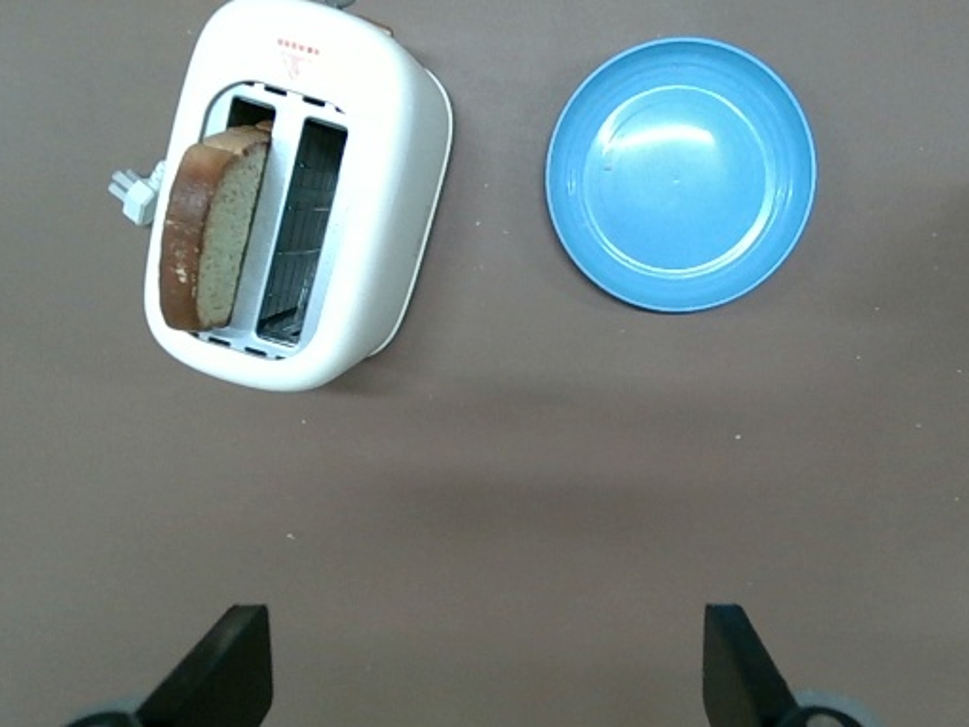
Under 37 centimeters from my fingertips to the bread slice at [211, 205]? Yep
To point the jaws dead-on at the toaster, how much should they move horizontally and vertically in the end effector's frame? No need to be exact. Left by 9 centimeters, up by 17 centimeters
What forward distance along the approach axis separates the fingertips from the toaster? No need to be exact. Approx. 25 centimeters
